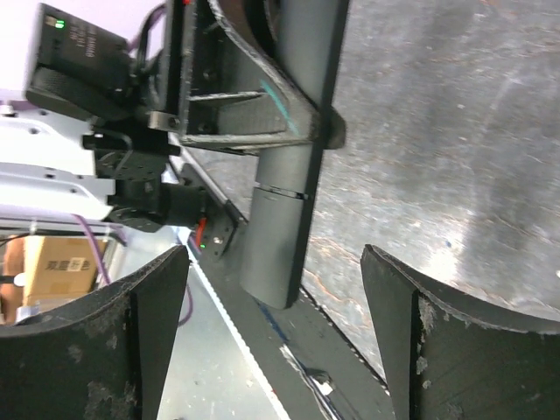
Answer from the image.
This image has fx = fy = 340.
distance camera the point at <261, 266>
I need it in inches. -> 6.7
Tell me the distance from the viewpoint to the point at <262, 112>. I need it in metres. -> 0.163
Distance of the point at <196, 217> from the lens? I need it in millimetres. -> 503
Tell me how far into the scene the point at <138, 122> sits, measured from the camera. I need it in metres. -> 0.289
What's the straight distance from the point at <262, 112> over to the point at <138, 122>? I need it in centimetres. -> 17.1
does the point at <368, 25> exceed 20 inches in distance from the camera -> No.
